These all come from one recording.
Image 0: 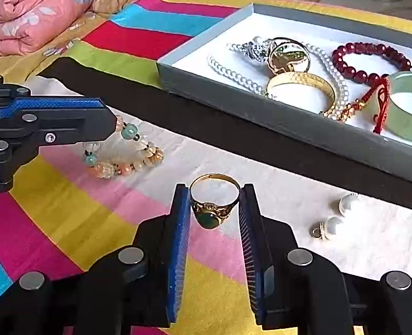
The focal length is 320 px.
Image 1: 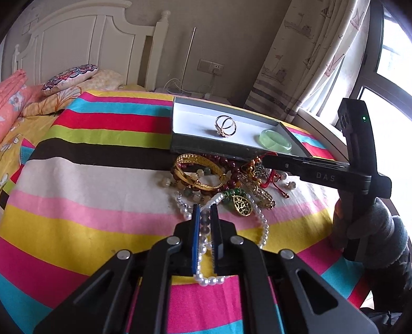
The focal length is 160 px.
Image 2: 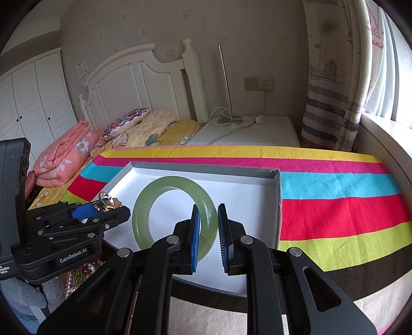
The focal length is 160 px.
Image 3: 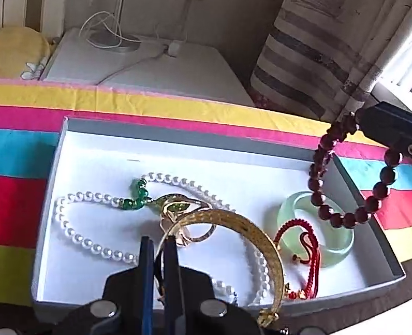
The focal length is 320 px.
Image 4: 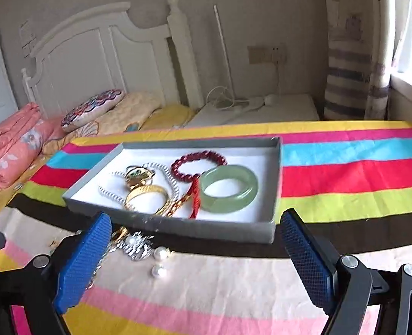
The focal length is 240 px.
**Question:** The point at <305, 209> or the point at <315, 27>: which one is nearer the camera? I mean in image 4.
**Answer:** The point at <305, 209>.

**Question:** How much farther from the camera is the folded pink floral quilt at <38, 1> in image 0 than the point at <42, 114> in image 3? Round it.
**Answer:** 61 centimeters.

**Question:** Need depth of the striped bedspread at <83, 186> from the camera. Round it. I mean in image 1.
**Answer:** 14 centimeters.

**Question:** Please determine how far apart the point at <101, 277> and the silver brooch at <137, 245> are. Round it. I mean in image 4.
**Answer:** 6 centimeters.

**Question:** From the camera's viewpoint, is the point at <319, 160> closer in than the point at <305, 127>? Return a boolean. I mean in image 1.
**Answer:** True

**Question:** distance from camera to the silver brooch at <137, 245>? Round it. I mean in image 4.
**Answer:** 24 centimeters.

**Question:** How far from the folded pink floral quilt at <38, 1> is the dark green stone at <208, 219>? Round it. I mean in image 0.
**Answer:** 113 centimeters.

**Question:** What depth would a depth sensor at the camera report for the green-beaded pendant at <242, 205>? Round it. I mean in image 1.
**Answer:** 18 centimeters.

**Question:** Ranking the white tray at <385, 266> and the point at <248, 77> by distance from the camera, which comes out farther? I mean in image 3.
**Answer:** The point at <248, 77>.

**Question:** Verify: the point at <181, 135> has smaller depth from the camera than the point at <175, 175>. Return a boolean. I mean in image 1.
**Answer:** False

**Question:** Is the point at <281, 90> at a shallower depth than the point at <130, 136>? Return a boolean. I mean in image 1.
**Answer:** False

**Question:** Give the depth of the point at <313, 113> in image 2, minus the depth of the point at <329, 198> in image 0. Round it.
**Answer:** 33 centimeters.

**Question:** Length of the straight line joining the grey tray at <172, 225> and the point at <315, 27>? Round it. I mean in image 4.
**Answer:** 103 centimeters.

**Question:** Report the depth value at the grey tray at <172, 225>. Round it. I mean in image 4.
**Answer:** 24 centimeters.

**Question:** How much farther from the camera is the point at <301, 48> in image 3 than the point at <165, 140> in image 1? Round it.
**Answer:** 52 centimeters.

